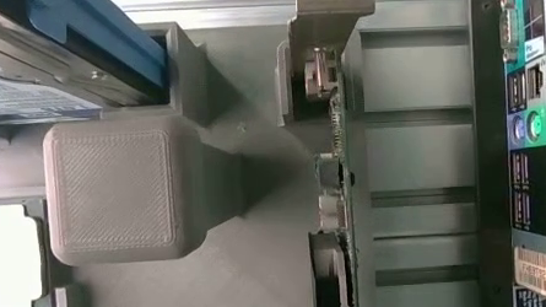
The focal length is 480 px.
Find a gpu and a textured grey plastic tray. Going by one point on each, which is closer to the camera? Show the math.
Gpu: at (334, 273), depth ~ 16.1 cm
Textured grey plastic tray: at (117, 187), depth ~ 9.4 cm
Comparison: 9.4 < 16.1
Closer to the camera: textured grey plastic tray
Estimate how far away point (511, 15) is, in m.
0.212
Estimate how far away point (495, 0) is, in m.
0.223
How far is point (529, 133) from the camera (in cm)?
20.6
